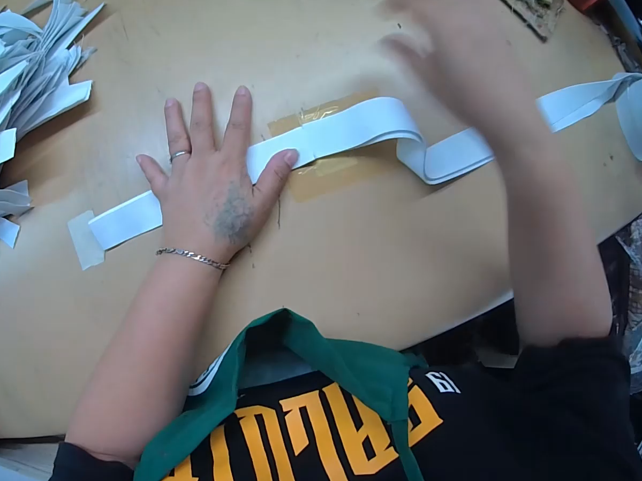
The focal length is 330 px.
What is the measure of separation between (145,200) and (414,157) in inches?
8.96

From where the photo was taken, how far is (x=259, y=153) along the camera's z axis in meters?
0.27

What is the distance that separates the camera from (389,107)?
22.6 cm

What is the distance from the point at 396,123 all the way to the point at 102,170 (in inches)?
10.18

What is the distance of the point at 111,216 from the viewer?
0.25 m

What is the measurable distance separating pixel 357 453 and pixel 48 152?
38.2 cm

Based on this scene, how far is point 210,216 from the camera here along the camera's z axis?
22.6cm

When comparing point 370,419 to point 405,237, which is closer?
point 370,419

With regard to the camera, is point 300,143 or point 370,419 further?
point 300,143

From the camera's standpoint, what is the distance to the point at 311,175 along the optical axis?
26.9cm

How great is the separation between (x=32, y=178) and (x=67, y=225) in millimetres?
76

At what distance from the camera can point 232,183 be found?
0.780 ft

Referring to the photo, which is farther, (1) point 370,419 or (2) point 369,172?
(2) point 369,172

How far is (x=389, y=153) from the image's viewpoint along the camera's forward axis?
271mm

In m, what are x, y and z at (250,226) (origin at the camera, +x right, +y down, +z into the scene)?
(-0.052, -0.011, 0.242)

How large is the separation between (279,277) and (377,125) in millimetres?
145

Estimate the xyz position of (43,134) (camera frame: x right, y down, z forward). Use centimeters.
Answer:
(-28.0, -12.1, 24.1)

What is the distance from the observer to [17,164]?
0.24 metres

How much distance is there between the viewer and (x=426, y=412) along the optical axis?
0.17 meters

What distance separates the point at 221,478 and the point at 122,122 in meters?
0.30

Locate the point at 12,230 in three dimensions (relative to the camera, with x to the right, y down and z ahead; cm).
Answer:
(-33.2, -1.9, 24.3)
